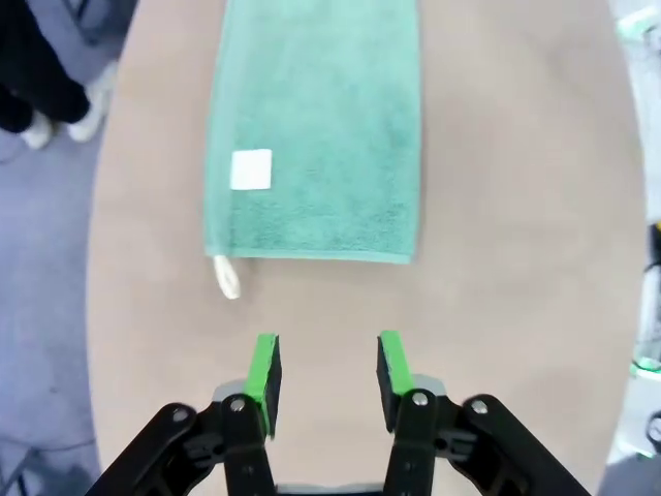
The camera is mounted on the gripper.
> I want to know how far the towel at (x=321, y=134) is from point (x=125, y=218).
About 17.7 cm
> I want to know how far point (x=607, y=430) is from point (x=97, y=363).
About 57.5 cm
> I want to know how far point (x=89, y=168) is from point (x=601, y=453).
About 150.8 cm
